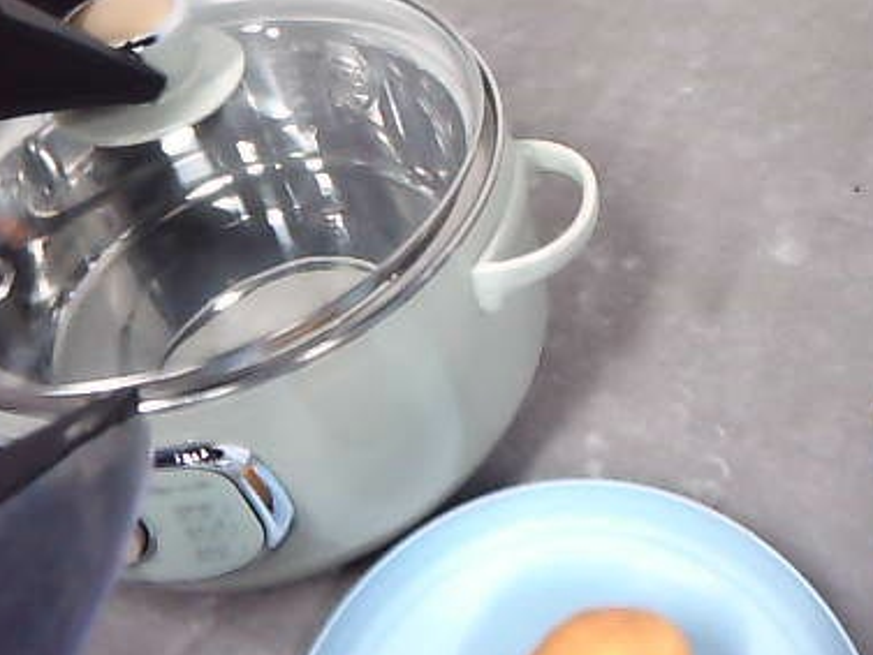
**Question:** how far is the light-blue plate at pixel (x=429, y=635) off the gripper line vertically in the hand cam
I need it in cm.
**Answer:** Down 21.6 centimetres.

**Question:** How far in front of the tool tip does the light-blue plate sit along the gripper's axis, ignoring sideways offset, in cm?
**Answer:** 19.3 centimetres.

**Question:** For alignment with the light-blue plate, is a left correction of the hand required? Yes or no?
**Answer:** Yes.

